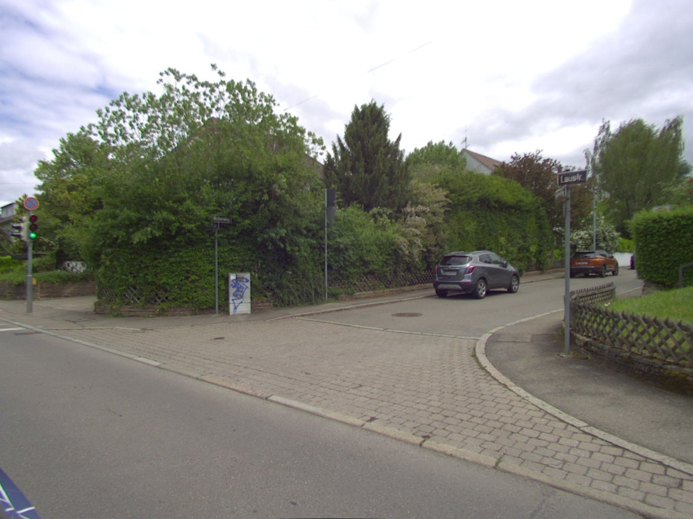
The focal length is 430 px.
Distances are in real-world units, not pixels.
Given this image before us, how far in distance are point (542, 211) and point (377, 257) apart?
1493cm

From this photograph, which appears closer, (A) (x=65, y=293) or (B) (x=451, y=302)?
(B) (x=451, y=302)

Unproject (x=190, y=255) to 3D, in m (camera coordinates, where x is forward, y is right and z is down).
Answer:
(12.07, -4.41, -0.12)

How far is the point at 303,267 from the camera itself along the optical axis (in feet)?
45.0

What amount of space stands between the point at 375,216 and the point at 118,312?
34.4 ft

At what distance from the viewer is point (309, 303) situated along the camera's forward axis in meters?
13.7

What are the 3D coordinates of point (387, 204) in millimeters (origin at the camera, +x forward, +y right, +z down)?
(18940, 1784, -2321)

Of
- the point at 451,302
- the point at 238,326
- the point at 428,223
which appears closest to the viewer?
the point at 238,326

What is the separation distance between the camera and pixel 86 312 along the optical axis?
14568 mm

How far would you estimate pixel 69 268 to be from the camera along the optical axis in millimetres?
24294

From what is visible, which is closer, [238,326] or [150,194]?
[238,326]

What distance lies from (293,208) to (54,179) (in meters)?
17.4

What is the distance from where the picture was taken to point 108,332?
1015 centimetres

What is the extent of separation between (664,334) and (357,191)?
615 inches

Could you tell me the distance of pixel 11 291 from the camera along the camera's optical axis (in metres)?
20.8

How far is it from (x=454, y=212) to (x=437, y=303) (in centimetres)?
755

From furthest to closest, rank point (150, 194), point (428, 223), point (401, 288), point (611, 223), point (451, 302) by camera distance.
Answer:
point (611, 223)
point (428, 223)
point (401, 288)
point (451, 302)
point (150, 194)

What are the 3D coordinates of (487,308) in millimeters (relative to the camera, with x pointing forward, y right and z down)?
(12908, 4149, 1402)

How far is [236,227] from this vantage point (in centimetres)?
1244

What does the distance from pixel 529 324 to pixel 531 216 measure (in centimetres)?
1812

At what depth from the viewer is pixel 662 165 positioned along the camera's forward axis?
40.6 metres

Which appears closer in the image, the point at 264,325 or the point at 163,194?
the point at 264,325

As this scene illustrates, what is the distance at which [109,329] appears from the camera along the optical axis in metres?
10.5
